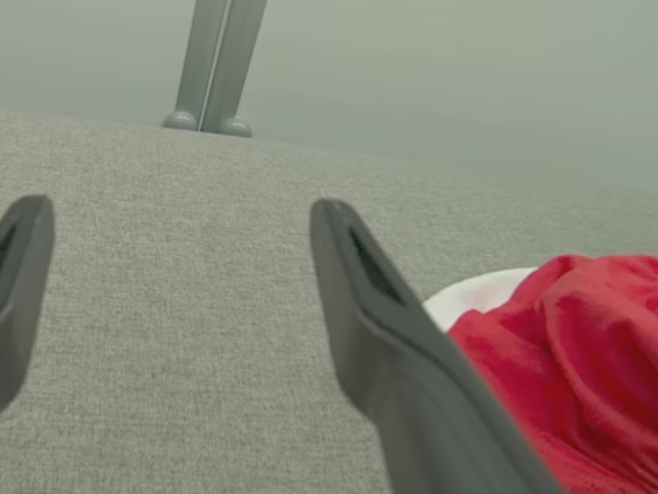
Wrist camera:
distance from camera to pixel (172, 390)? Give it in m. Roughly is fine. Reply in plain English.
The distance between the lens and pixel (172, 390) is 0.23 m.

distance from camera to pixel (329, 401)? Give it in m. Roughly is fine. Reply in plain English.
The distance between the lens and pixel (329, 401) is 0.25 m.

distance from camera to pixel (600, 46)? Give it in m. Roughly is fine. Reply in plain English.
The distance between the lens and pixel (600, 46) is 0.81 m.

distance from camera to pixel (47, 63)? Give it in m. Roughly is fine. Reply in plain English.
The distance between the lens and pixel (47, 63) is 0.63 m.

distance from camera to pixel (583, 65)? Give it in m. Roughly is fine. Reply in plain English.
The distance between the lens and pixel (583, 65) is 0.82 m.

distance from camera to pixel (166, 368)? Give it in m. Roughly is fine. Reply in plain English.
The distance between the lens and pixel (166, 368) is 0.24 m.

